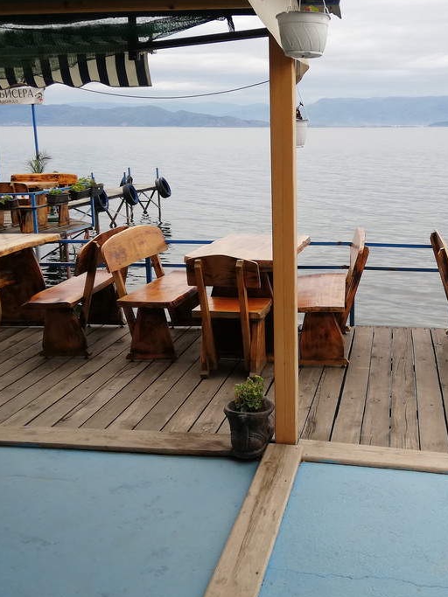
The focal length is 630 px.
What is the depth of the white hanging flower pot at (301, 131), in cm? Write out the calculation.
Opposite edges: (301, 118), (301, 147)
Real size ≈ 24.6 cm
Size in pixels = 147 − 118 = 29 px
Distance from the camera = focal length × real size / size in pixels = 630 × 24.6 / 29 = 534.4 cm
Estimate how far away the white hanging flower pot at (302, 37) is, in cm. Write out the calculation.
Opposite edges: (275, 17), (330, 17)
Real size ≈ 19.4 cm
Size in pixels = 330 − 275 = 55 px
Distance from the camera = focal length × real size / size in pixels = 630 × 19.4 / 55 = 222.2 cm
